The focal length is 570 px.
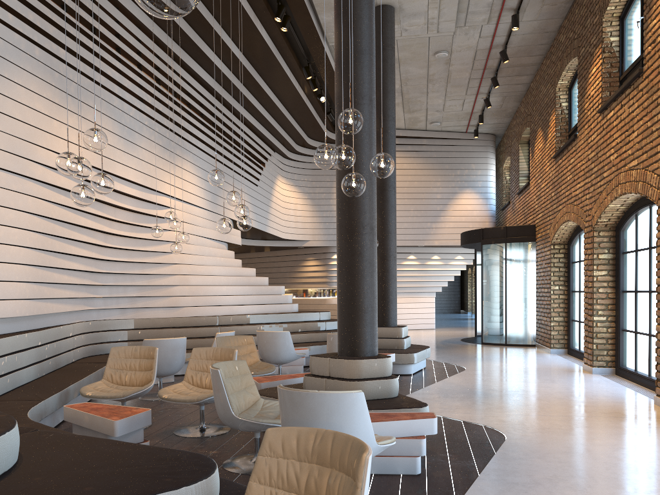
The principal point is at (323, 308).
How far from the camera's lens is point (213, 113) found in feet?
36.9

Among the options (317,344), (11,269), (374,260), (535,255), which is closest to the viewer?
(374,260)

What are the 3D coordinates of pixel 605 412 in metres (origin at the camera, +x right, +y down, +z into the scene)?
(2.95, 1.09, 5.95)

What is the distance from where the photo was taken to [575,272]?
11031 mm

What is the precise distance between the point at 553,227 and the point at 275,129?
282 inches

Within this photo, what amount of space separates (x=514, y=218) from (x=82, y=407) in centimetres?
1376

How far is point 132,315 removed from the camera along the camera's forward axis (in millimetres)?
9160

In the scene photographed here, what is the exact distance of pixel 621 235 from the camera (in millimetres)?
8385

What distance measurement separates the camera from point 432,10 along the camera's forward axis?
9547mm

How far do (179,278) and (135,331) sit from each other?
115 centimetres

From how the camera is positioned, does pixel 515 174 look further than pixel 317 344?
Yes

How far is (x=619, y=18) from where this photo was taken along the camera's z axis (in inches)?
319

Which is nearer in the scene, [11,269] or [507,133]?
[11,269]

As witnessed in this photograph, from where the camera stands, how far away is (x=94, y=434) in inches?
176

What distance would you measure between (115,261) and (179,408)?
10.8ft

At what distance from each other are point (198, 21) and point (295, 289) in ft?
36.8

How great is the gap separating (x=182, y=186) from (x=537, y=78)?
27.3 ft

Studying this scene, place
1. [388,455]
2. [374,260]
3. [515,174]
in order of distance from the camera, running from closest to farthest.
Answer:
[388,455]
[374,260]
[515,174]

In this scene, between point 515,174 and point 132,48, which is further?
point 515,174

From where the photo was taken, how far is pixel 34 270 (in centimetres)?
611

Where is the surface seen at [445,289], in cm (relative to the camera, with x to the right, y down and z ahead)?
(730, -116, 3411)

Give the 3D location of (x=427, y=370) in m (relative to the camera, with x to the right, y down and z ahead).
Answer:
(1.69, 1.01, 9.28)

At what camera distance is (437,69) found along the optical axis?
12423 mm
